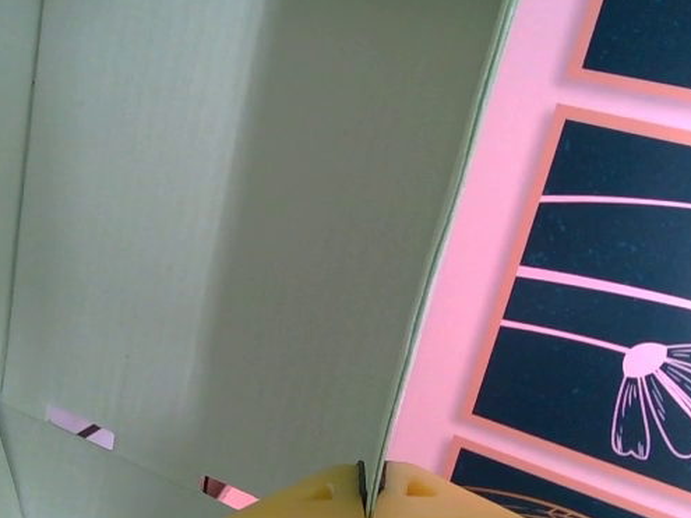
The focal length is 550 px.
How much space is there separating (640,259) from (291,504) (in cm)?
50.1

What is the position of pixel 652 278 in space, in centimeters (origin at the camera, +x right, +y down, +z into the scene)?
(27.8, 1.8, 49.1)

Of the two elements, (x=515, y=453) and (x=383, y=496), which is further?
(x=515, y=453)

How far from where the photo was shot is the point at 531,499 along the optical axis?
0.57m

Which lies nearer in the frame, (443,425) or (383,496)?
(383,496)

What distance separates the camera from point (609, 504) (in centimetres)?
54.4

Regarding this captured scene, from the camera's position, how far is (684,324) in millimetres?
489

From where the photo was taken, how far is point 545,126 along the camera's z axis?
19.59 inches

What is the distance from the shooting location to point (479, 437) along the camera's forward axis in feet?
1.90

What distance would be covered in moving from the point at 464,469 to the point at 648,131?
384 millimetres

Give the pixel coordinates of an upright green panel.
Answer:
(228, 201)

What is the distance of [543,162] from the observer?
0.50m

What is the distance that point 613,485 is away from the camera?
1.768 feet

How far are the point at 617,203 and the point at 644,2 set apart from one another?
163 mm

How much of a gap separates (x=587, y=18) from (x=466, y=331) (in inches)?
11.86

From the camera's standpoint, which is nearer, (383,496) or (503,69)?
(383,496)

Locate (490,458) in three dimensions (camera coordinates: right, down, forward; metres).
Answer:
(0.156, 0.215, 0.579)

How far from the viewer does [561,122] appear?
0.49 meters
